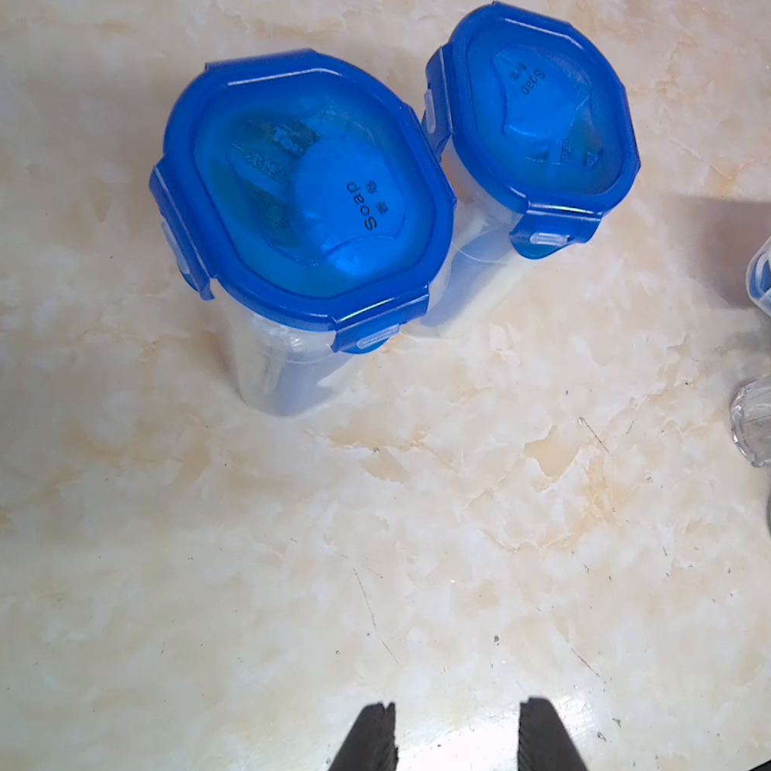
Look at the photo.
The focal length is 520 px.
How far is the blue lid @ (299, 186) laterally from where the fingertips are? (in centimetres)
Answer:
4.4 cm left
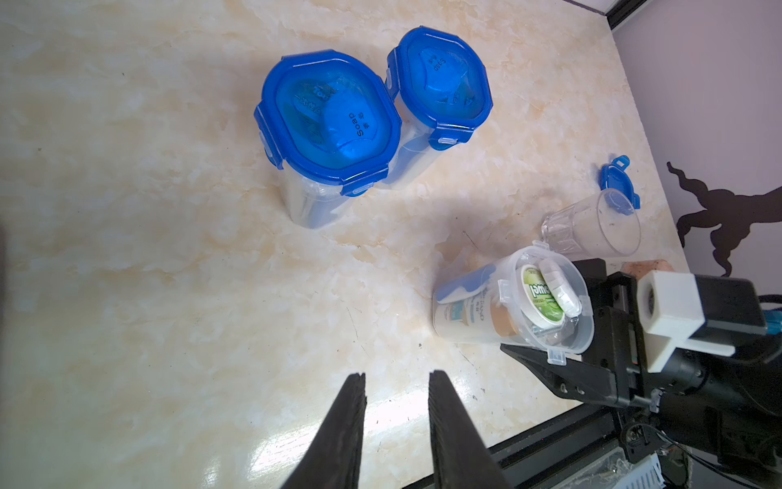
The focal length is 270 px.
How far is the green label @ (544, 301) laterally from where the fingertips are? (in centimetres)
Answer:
11.2 cm right
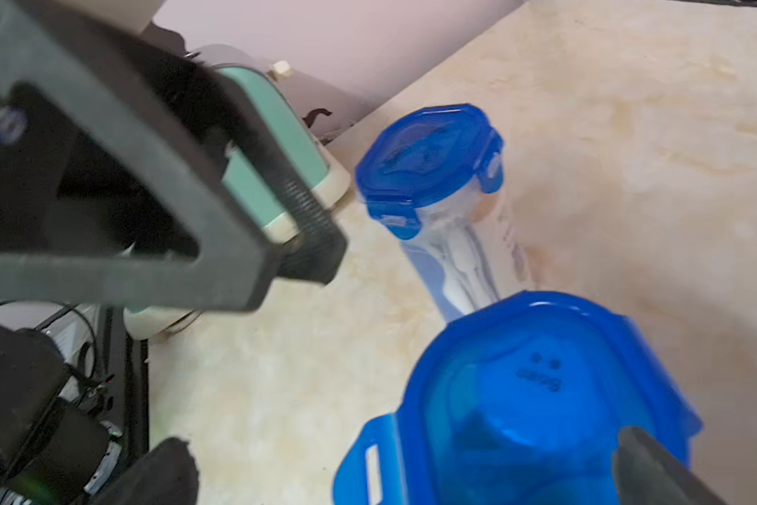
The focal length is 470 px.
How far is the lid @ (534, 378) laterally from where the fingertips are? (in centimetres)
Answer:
4.2 cm right
